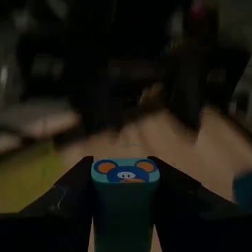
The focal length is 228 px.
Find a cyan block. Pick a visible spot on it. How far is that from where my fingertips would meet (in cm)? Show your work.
Where the fingertips would meet: at (121, 165), depth ~ 10.9 cm
Cyan block: at (123, 189), depth ~ 8.0 cm
Ahead = object depth - fingertip depth = 8.0 - 10.9 = -2.9 cm
Right of the fingertips ~ -0.2 cm
Down from the fingertips ~ 0.3 cm
Distance = sqrt(ahead**2 + right**2 + down**2) = sqrt((-2.9)**2 + (-0.2)**2 + 0.3**2) = 2.9 cm
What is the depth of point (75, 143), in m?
0.738
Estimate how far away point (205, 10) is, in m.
2.633
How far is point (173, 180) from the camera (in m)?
0.079
